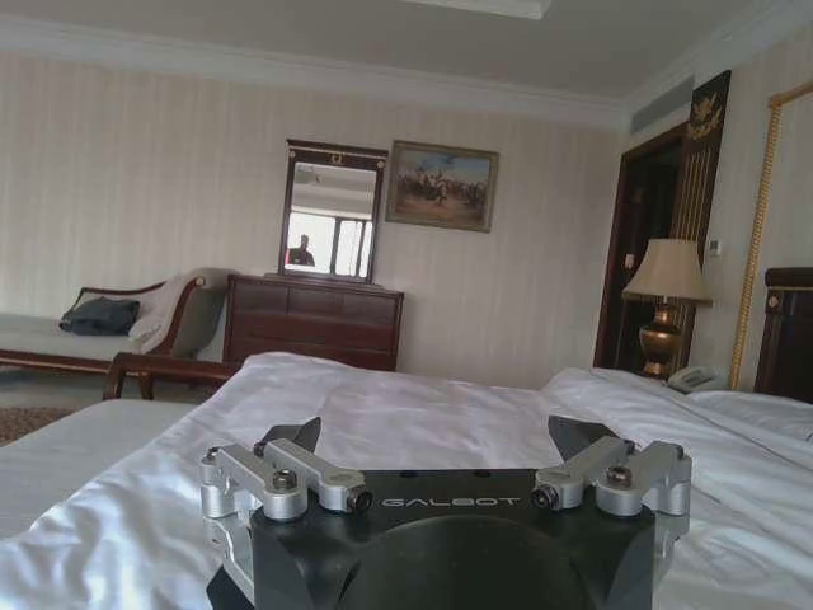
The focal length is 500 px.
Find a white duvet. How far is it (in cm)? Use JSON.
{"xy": [122, 545], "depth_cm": 58.5}
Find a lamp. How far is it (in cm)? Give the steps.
Location: (667, 273)
Opposite edges: (641, 345), (694, 241)
Size in the image = √((694 - 641)² + (345 - 241)²) = 117 px
True size ≈ 59.0 cm
Depth = focal length · true size / size in the image = 500 · 59.0 / 117 = 252.1 cm
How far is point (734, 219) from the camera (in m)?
2.476
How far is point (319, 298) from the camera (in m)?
3.312
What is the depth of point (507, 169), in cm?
380.6
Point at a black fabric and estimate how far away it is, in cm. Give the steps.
Location: (99, 317)
Opposite edges: (64, 316), (136, 316)
Size in the image = 136 - 64 = 72 px
True size ≈ 44.6 cm
Depth = focal length · true size / size in the image = 500 · 44.6 / 72 = 309.7 cm
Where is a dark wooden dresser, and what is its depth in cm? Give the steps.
Location: (337, 320)
Opposite edges: (228, 318), (399, 326)
Size in the image = √((399 - 228)² + (326 - 318)²) = 171 px
True size ≈ 113.2 cm
Depth = focal length · true size / size in the image = 500 · 113.2 / 171 = 331.0 cm
